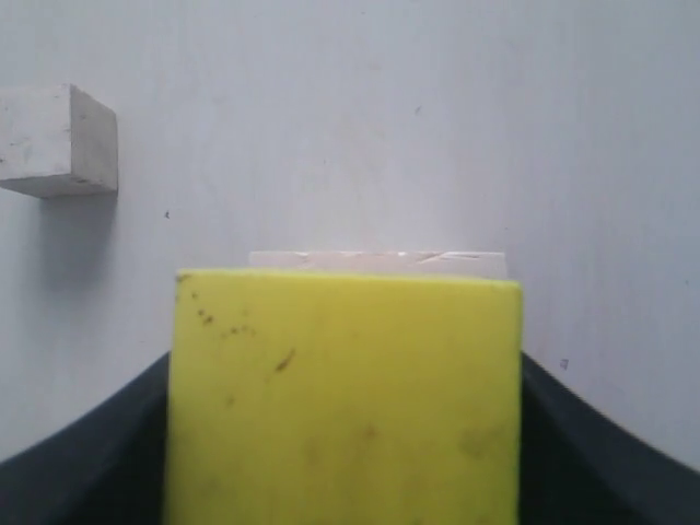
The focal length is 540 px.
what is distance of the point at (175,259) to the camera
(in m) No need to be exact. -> It's about 0.25 m away.
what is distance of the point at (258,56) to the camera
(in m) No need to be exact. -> It's about 0.26 m away.
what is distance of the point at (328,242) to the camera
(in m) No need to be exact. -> It's about 0.25 m away.
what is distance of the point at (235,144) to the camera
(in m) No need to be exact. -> It's about 0.26 m away.
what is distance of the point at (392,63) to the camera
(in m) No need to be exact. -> It's about 0.25 m away.
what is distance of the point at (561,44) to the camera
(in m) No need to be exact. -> It's about 0.25 m away.
